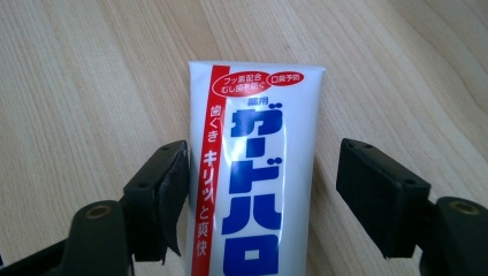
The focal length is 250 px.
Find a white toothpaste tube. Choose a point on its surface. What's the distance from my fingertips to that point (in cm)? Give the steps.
Where the fingertips would meet: pixel (263, 157), depth ≈ 11.2 cm
White toothpaste tube: pixel (257, 173), depth ≈ 9.0 cm
Forward = object depth - fingertip depth = 9.0 - 11.2 = -2.2 cm
Right of the fingertips ≈ -0.4 cm
Down from the fingertips ≈ 0.4 cm
Distance = √(forward² + right² + down²) = √((-2.2)² + (-0.4)² + 0.4²) = 2.3 cm
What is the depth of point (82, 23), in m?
0.129
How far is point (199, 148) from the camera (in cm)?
9.6
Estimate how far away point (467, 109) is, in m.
0.120
